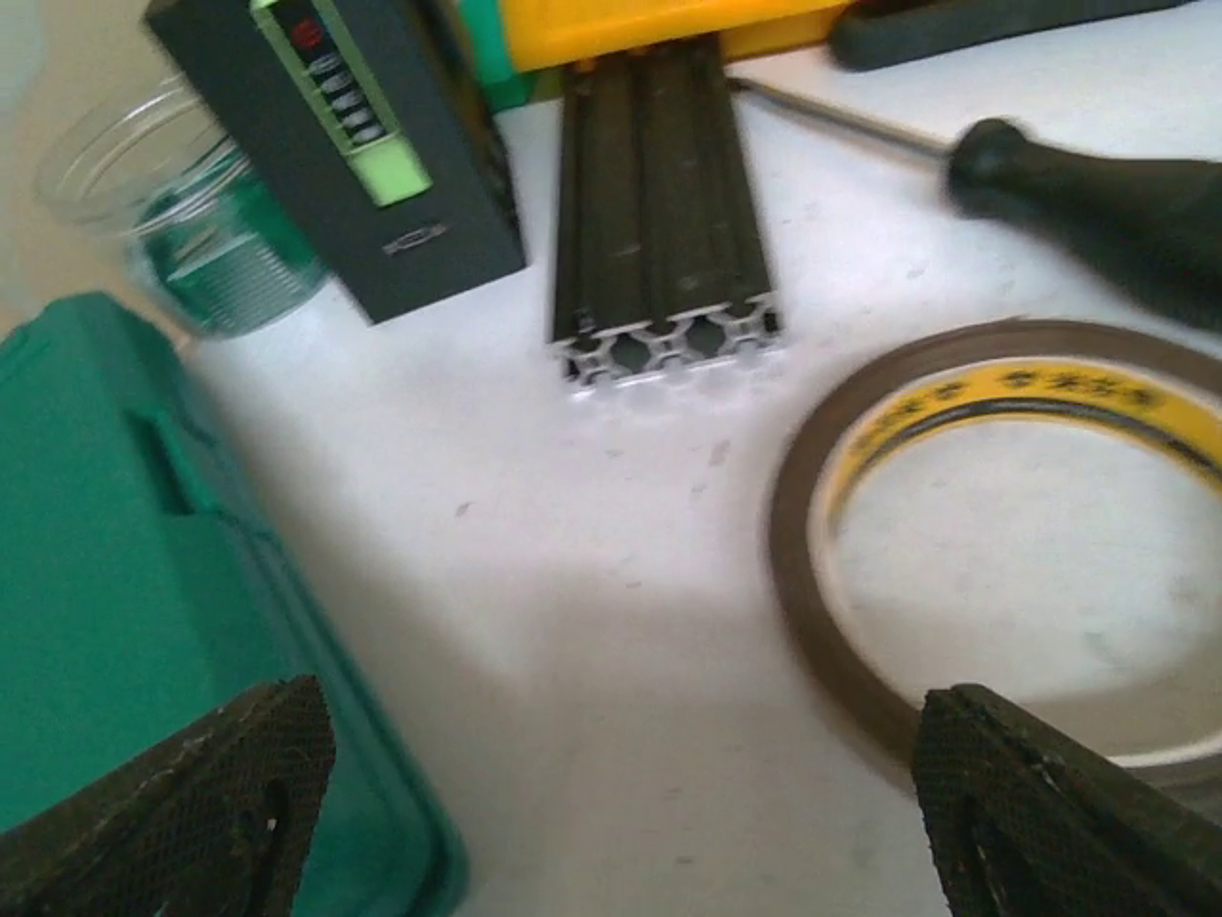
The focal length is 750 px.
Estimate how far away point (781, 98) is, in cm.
24.8
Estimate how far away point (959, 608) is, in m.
0.14
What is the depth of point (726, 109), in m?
0.23
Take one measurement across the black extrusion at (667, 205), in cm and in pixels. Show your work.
Real size ≈ 5.6 cm
Opposite edges: (559, 230), (749, 187)
Apparent size = √((749 - 559)² + (230 - 187)²) = 195 px
